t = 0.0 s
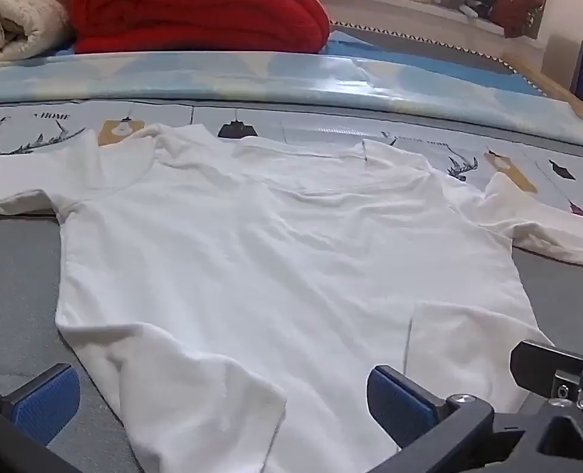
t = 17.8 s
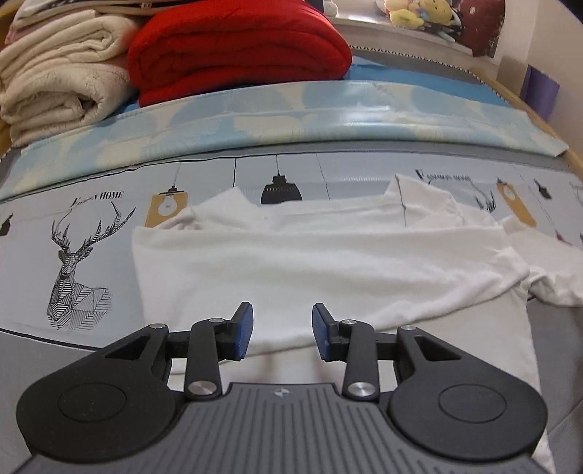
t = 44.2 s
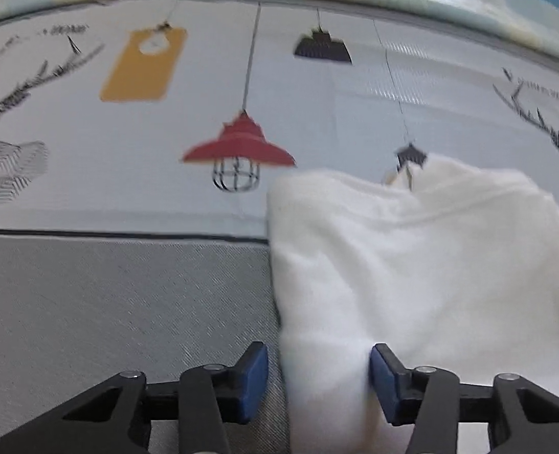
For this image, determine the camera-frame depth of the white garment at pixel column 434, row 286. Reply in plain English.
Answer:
6.7 in, roughly.
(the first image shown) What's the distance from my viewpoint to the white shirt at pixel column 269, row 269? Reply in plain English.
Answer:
15.8 in or so.
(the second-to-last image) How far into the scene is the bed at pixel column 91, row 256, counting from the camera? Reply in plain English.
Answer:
Estimated at 12.5 in.
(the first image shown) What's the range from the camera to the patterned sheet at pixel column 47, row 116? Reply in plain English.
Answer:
Estimated at 23.7 in.
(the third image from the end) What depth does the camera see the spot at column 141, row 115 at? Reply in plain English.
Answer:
Roughly 25.4 in from the viewpoint.
